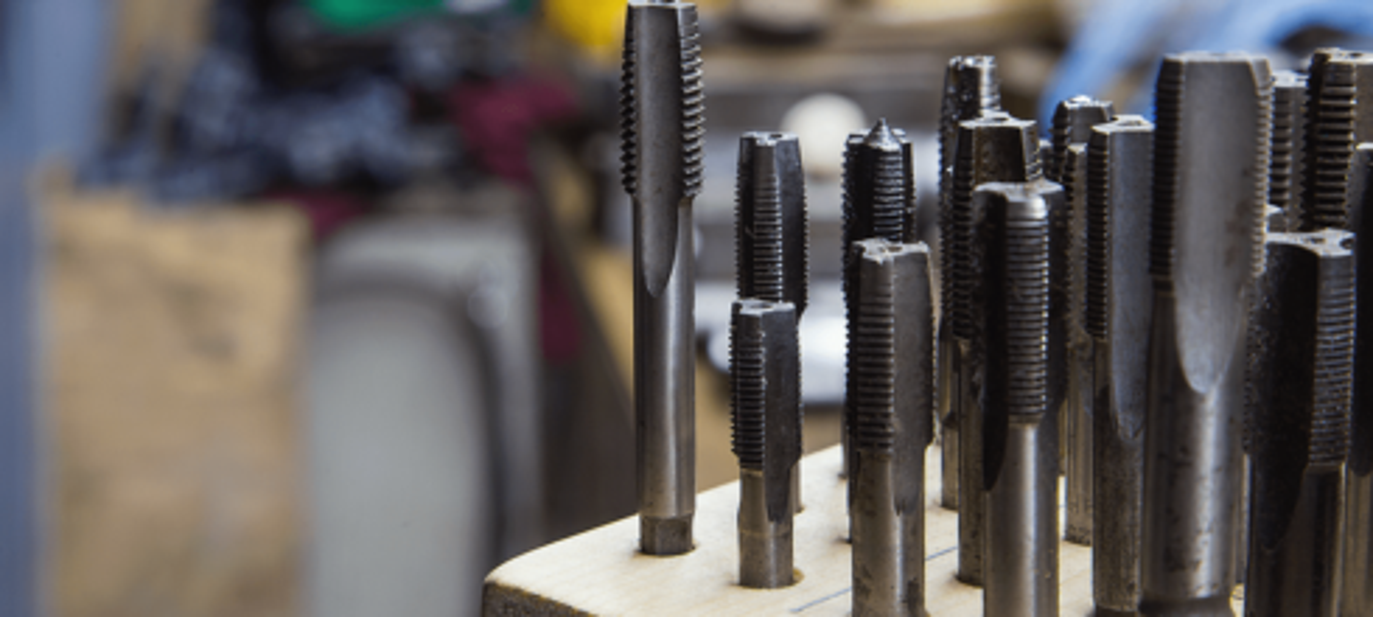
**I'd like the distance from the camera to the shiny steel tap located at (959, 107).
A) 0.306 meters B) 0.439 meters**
A

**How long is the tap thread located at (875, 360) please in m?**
0.024 meters

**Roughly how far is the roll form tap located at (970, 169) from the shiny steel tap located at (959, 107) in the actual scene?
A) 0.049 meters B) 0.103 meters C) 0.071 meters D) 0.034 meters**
D

